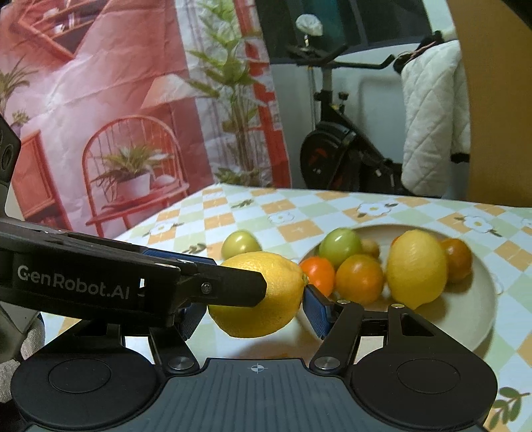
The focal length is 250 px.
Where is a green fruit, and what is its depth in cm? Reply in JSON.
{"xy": [241, 242], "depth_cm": 27.3}
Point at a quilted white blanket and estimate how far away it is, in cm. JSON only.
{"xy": [435, 89], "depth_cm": 47.1}
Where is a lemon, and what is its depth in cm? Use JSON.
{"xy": [416, 266], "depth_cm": 15.7}
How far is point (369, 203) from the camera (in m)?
0.394
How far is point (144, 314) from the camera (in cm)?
6.5
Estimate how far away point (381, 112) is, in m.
1.109
